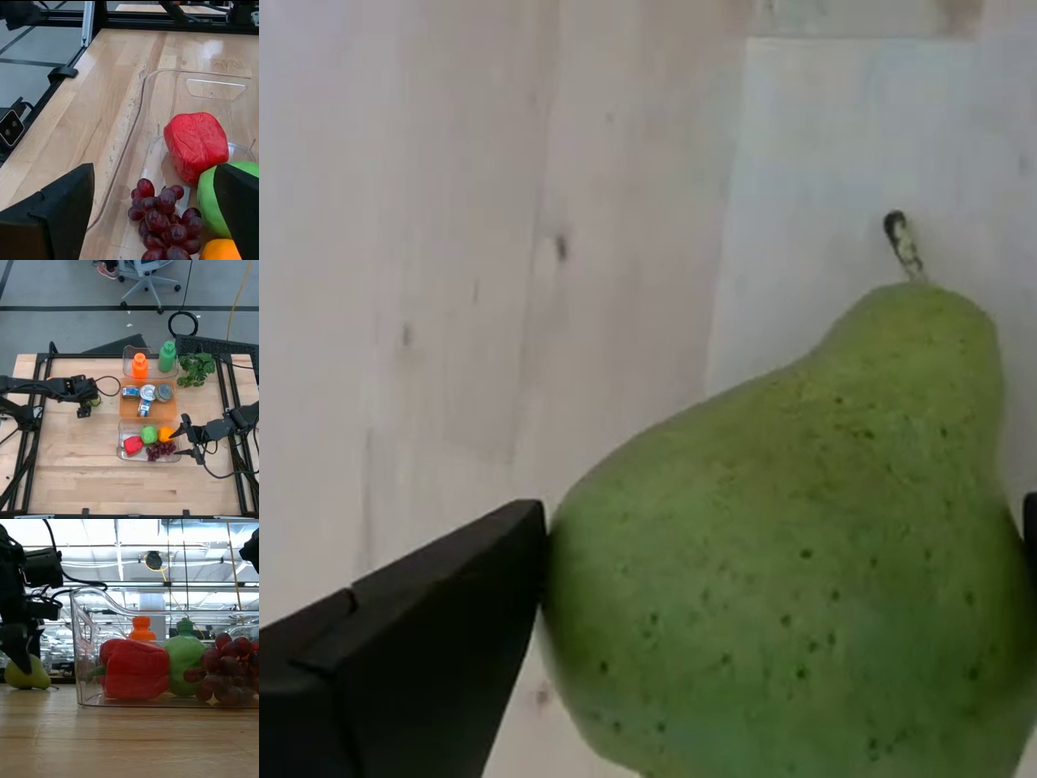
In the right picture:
State the distance between the gripper fingertips and the green pear at (798, 539). In inches, please. Just the number.
Answer: 1.0
